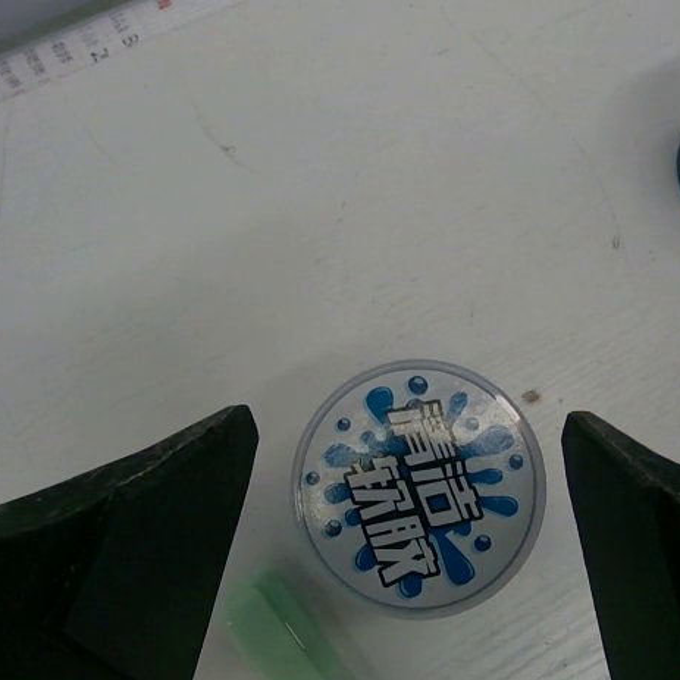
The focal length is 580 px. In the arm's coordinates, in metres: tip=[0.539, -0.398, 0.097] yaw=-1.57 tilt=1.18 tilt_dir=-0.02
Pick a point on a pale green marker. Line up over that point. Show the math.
Pale green marker: pixel (279, 638)
Where the gripper would land: (405, 422)
Offset right in the image ≈ -0.039 m
Offset up in the image ≈ -0.060 m
Image right, in the arm's axes = (cos(yaw), sin(yaw)) = (cos(-1.57), sin(-1.57)) = (0.001, -1.000)
Image up, in the arm's axes = (-sin(yaw), cos(yaw)) = (1.000, 0.001)
Move = offset right * image right + offset up * image up = -0.039 * (0.001, -1.000) + (-0.060) * (1.000, 0.001) = (-0.060, 0.039) m
New position = tip + move = (0.539, -0.398) + (-0.060, 0.039) = (0.479, -0.359) m
Distance to move = sqrt((-0.060)^2 + 0.039^2) = 0.072 m
Lined up to begin with (within 0.02 m)? 0.072 >= 0.02, so no
